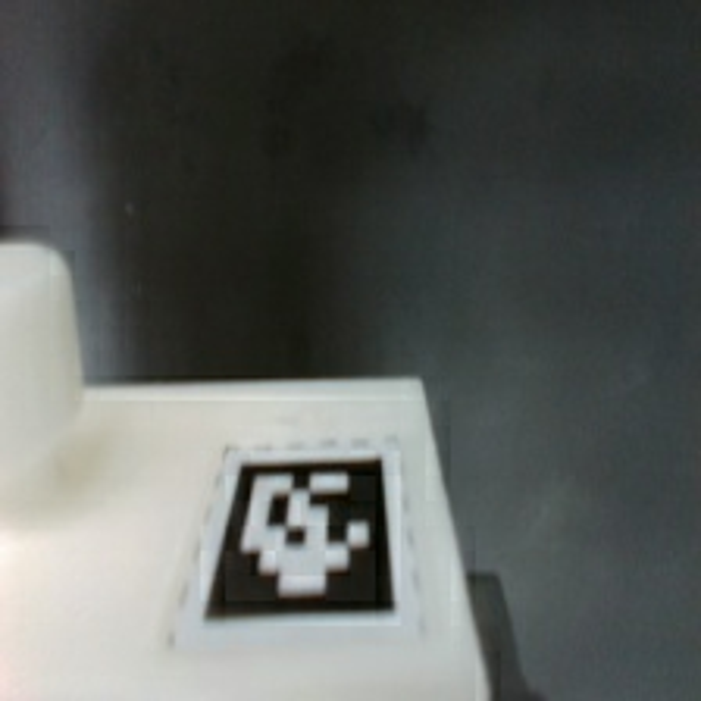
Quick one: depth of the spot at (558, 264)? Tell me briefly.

Its depth is about 0.135 m.

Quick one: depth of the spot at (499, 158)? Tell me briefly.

Its depth is about 0.130 m.

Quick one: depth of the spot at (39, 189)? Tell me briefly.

Its depth is about 0.129 m.

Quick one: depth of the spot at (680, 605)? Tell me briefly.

Its depth is about 0.155 m.

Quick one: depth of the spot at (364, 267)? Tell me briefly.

Its depth is about 0.134 m.

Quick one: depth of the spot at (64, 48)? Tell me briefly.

Its depth is about 0.123 m.

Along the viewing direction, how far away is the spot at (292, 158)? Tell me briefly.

0.129 m or so.

